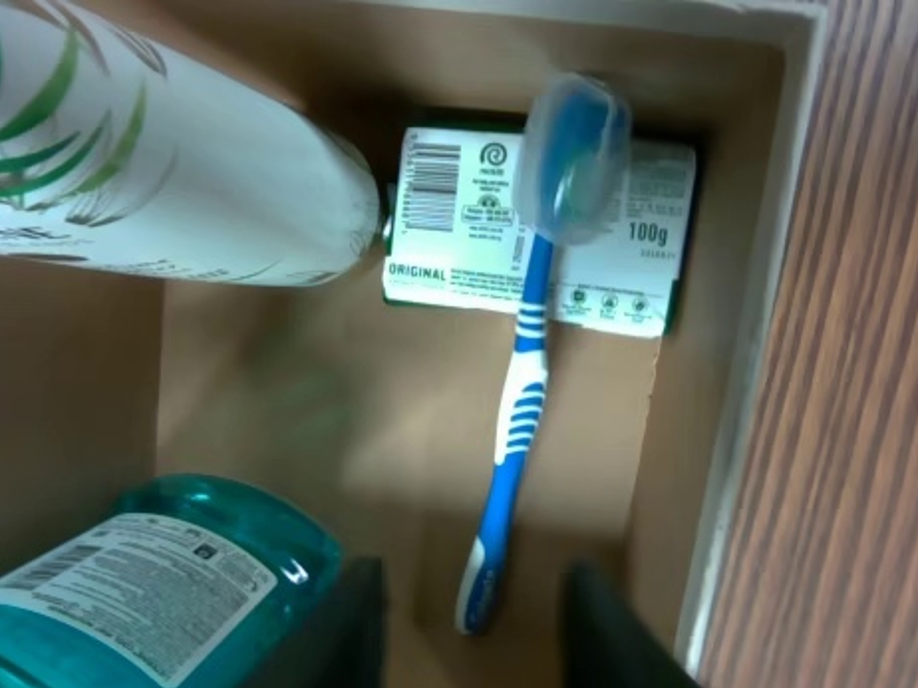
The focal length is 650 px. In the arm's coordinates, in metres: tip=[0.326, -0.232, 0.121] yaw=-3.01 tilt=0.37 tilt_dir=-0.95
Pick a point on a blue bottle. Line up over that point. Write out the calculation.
Blue bottle: pixel (130, 625)
Going straight down, the gripper lands at: (534, 435)
Error right in the image ≈ -0.090 m
Error up in the image ≈ -0.037 m
Image right, in the arm's axes = (cos(yaw), sin(yaw)) = (cos(-3.01), sin(-3.01)) = (-0.991, -0.131)
Image up, in the arm's axes = (-sin(yaw), cos(yaw)) = (0.131, -0.991)
Move = error right · image right + error up · image up = -0.090 · (-0.991, -0.131) + (-0.037) · (0.131, -0.991) = (0.084, 0.048) m
Goal = tip + move = (0.326, -0.232) + (0.084, 0.048) = (0.410, -0.184) m
Distance to move = √(0.084² + 0.048²) = 0.097 m
Already lined up (within 0.02 m)? 0.097 ≥ 0.02, so no
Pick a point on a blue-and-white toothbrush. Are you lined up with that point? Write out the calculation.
Blue-and-white toothbrush: pixel (571, 160)
Going straight down, the gripper lands at: (534, 435)
Error right in the image ≈ 0.010 m
Error up in the image ≈ 0.072 m
Image right, in the arm's axes = (cos(yaw), sin(yaw)) = (cos(-3.01), sin(-3.01)) = (-0.991, -0.131)
Image up, in the arm's axes = (-sin(yaw), cos(yaw)) = (0.131, -0.991)
Move = error right · image right + error up · image up = 0.010 · (-0.991, -0.131) + 0.072 · (0.131, -0.991) = (0.000, -0.073) m
Goal = tip + move = (0.326, -0.232) + (0.000, -0.073) = (0.326, -0.305) m
Distance to move = √(0.000² + (-0.073)²) = 0.073 m
Lined up (within 0.02 m)? 0.073 ≥ 0.02, so no
